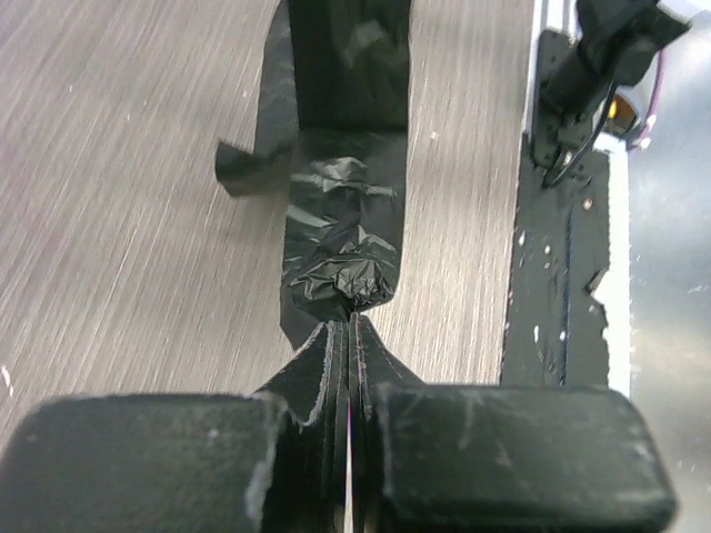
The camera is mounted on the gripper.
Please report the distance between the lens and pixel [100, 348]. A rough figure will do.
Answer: Roughly 13 inches
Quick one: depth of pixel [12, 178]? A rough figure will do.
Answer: Roughly 14 inches
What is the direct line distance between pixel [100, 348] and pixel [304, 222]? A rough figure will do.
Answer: Roughly 10 inches
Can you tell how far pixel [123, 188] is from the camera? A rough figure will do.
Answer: Roughly 15 inches
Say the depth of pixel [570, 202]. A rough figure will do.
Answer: Roughly 18 inches
